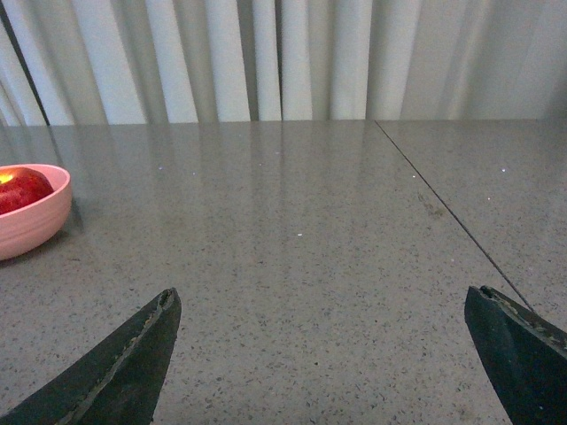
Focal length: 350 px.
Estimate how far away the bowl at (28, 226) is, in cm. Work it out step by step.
Actual span ~ 5.4 cm
Edge pixels: (10, 212), (69, 212)
Apparent span = 69 - 10 = 59 px
Distance from the camera = focal length * actual span / apparent span = 350 * 5.4 / 59 = 32.0 cm
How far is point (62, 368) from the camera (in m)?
0.23
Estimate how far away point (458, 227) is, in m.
0.37
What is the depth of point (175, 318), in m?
0.10
